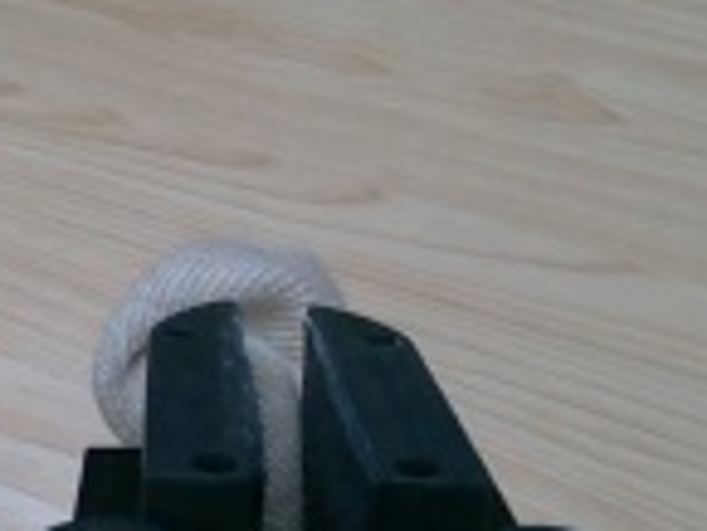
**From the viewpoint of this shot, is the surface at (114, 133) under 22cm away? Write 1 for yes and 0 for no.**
0

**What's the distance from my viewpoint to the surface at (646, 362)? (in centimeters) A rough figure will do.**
About 24cm.

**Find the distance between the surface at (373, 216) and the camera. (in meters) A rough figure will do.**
About 0.28m.

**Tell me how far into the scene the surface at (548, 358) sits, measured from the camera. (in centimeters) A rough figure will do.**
About 24cm.

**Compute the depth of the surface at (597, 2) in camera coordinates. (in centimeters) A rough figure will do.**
About 37cm.

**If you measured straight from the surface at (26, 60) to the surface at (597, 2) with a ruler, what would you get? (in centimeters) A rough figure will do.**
About 18cm.

